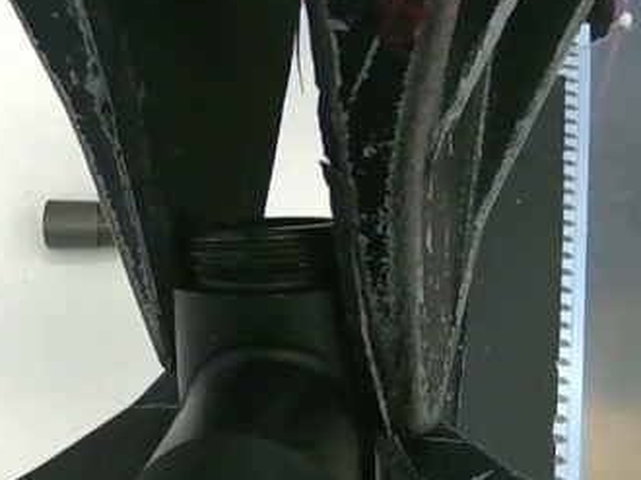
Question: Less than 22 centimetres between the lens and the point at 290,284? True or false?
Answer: true

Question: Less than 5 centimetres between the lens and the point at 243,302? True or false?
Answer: false

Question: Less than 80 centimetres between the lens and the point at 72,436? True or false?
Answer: true

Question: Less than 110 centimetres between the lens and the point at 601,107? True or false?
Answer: true

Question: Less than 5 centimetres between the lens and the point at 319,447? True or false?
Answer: false

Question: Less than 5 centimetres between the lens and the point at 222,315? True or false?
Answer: false

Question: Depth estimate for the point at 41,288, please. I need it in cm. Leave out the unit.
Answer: 41.9

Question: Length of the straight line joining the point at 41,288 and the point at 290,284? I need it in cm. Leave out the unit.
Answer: 35.6

